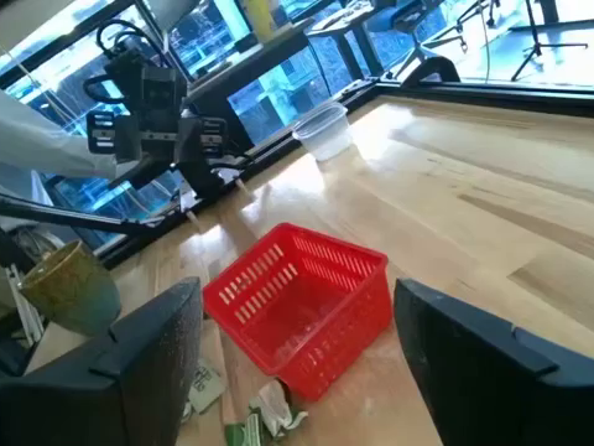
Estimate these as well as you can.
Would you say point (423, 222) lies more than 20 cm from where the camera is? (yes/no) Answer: Yes
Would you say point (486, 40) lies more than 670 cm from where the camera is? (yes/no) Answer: No
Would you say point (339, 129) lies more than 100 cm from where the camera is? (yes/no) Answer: No
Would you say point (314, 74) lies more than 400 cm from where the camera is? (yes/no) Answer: No
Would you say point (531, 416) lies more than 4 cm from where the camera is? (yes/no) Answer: Yes
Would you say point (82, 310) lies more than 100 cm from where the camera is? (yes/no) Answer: No
